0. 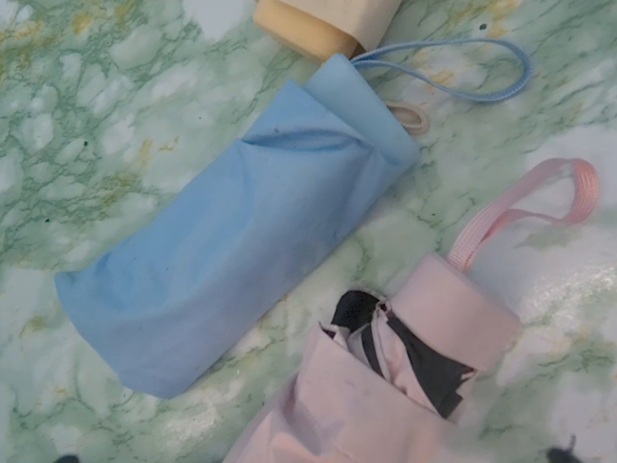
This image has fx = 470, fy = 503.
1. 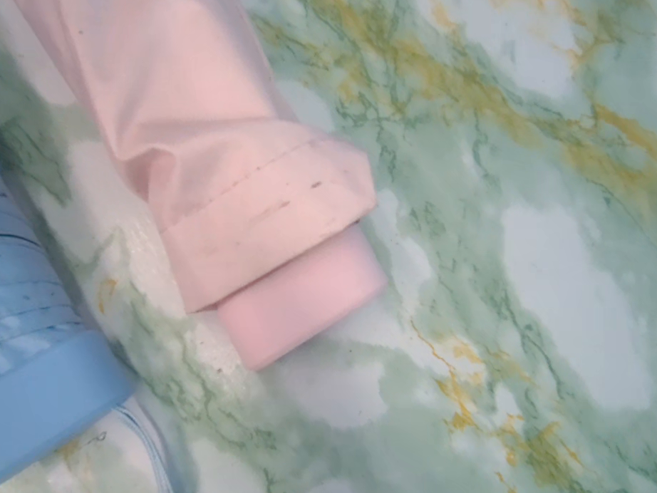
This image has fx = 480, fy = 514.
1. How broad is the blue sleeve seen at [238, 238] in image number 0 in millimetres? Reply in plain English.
Something like 64 mm.
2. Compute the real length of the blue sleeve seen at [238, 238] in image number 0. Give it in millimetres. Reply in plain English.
It's 155 mm long.
